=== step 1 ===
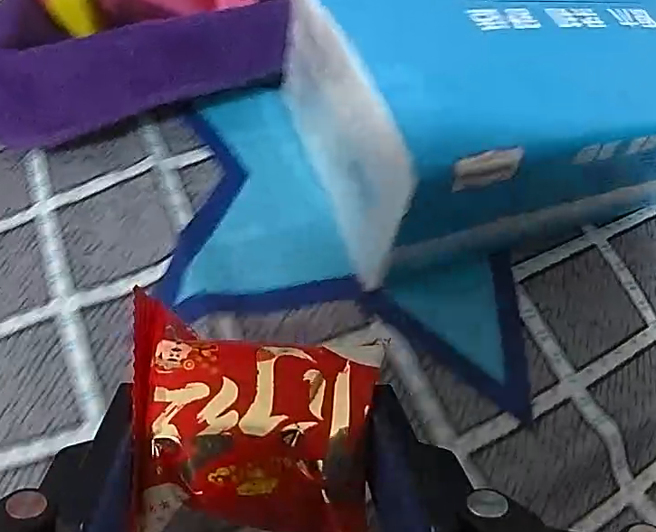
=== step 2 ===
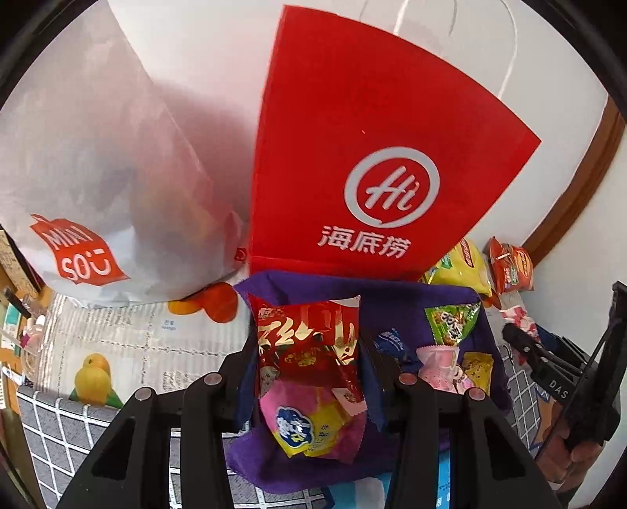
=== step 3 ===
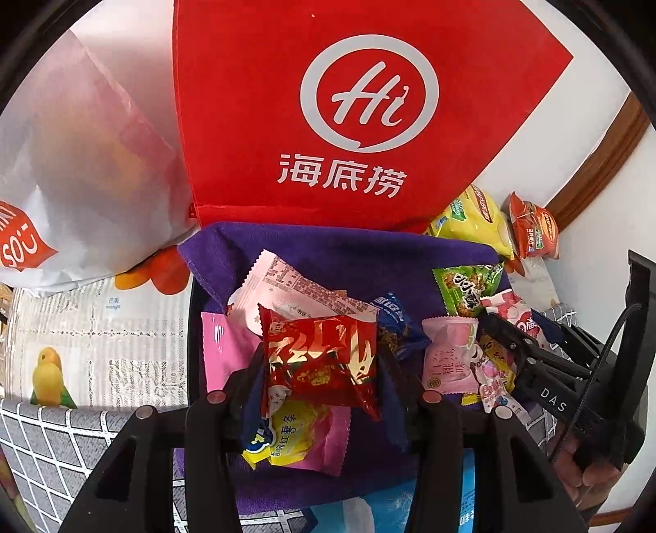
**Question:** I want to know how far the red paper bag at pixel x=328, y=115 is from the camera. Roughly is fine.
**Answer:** 124 millimetres

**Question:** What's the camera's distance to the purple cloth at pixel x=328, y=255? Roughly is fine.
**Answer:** 228 millimetres

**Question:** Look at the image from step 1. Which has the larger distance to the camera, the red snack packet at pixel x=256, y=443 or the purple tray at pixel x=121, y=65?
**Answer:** The purple tray

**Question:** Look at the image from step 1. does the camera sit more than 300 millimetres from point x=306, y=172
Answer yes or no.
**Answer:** No

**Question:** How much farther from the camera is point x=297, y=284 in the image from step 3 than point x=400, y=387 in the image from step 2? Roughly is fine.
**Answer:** 73 millimetres

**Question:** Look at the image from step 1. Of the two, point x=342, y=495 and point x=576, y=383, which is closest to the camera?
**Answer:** Point x=342, y=495

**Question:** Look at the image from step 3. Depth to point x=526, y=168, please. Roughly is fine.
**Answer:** 308 millimetres

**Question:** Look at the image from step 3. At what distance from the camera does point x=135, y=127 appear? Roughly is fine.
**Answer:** 117 millimetres

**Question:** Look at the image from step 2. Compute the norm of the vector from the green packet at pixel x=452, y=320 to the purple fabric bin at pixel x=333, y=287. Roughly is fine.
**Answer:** 173 millimetres

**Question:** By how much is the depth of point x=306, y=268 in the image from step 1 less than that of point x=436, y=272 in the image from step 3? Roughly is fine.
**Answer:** 103 millimetres

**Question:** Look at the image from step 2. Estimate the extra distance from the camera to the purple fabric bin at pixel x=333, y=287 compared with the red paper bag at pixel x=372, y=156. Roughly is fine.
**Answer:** 115 millimetres

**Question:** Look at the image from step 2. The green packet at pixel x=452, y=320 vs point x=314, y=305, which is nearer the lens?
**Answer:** Point x=314, y=305

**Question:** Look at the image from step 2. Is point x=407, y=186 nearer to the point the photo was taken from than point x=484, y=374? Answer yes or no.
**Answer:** Yes

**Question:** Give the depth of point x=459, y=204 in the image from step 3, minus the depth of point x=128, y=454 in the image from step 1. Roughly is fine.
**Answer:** 173 millimetres

